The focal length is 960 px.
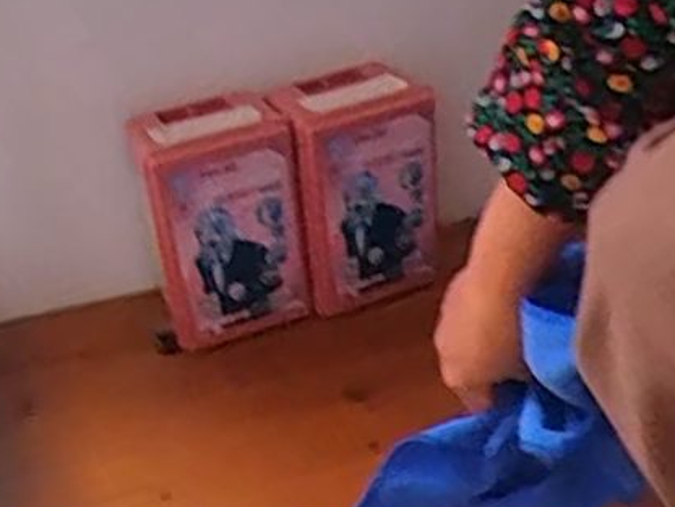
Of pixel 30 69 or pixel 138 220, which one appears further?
pixel 138 220

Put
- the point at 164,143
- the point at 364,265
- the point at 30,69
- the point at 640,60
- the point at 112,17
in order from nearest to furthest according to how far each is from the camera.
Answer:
the point at 640,60 < the point at 112,17 < the point at 30,69 < the point at 164,143 < the point at 364,265

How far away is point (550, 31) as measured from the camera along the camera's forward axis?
409 mm

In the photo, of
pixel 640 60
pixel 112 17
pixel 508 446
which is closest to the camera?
pixel 640 60

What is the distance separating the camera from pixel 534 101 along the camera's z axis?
43.2 cm

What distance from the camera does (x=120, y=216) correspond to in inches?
38.88

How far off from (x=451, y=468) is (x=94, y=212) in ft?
1.755

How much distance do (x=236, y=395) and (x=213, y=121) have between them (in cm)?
25.8

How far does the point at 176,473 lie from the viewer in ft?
2.703

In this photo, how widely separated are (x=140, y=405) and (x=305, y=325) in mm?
182

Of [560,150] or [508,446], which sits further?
[508,446]

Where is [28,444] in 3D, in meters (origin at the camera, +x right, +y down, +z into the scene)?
(-0.282, 0.173, 0.862)

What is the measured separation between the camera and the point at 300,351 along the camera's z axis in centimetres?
95.0

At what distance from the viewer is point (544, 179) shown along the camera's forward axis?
43.5 centimetres

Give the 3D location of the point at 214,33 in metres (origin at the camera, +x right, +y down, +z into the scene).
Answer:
(-0.096, -0.172, 0.762)

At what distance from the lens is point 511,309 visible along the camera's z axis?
50.0 cm

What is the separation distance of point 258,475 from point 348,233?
0.248 metres

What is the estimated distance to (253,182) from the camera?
892 mm

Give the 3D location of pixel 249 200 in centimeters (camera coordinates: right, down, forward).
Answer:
(-8.2, -4.9, 89.9)

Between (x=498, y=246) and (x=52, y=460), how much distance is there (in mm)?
522

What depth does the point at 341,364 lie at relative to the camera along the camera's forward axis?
93.3 centimetres

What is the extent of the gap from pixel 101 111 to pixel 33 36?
0.131 meters

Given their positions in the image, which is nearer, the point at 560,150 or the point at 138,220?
the point at 560,150
